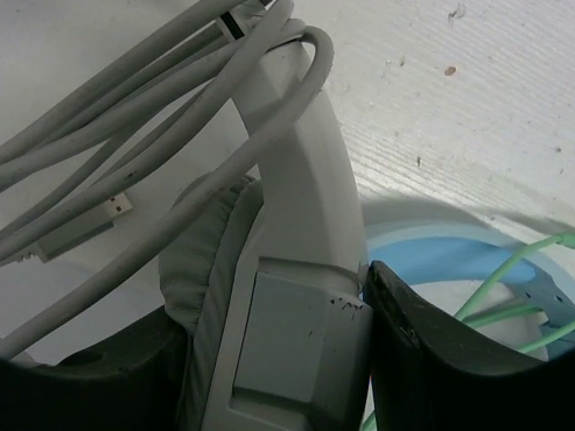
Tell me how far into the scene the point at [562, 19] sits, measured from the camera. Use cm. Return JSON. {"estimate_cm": 21.5}
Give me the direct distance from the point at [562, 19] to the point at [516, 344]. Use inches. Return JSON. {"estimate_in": 6.7}
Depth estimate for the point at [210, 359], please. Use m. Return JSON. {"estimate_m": 0.085}
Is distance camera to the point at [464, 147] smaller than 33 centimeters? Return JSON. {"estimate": true}
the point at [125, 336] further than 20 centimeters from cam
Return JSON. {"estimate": false}
